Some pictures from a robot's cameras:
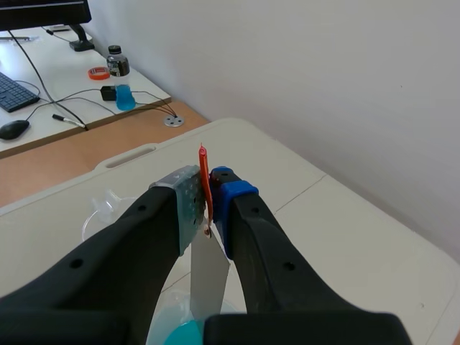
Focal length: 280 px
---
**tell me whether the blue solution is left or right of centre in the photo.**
left

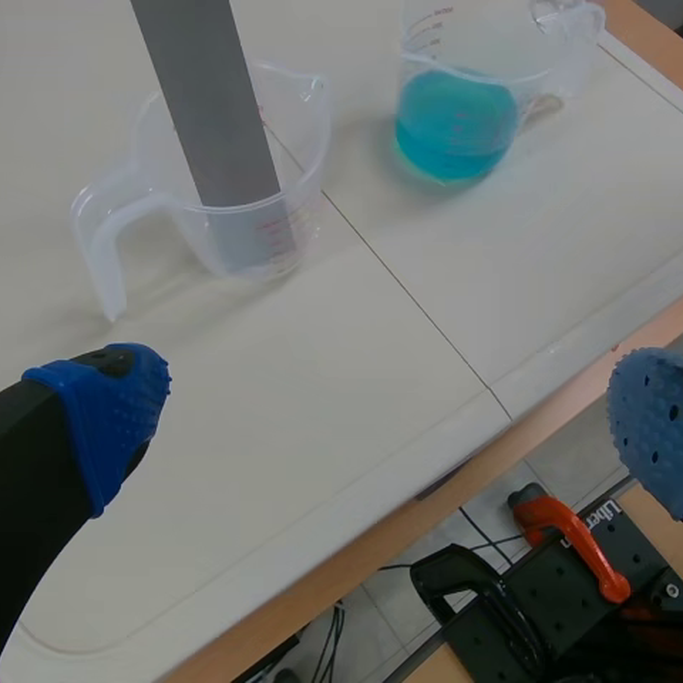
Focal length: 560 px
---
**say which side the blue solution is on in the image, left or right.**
right

